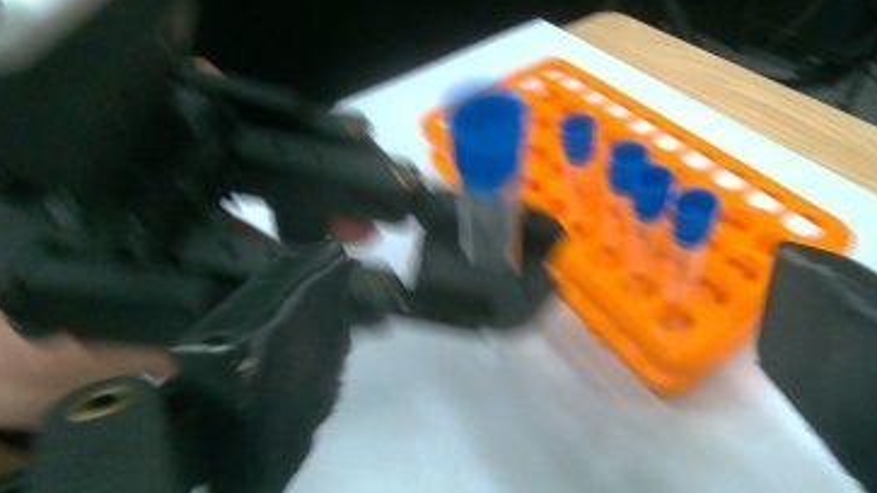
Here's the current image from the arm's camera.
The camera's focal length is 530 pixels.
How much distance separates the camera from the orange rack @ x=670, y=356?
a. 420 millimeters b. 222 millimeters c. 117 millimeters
b.
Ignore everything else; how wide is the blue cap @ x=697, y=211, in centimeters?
1.3 centimeters
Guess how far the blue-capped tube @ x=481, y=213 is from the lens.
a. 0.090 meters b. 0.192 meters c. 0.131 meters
c.
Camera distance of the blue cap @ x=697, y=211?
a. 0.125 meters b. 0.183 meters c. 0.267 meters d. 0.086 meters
b.
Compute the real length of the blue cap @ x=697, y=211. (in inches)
0.8 inches
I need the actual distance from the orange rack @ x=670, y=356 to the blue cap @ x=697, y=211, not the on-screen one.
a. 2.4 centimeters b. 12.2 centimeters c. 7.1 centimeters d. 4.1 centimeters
c.
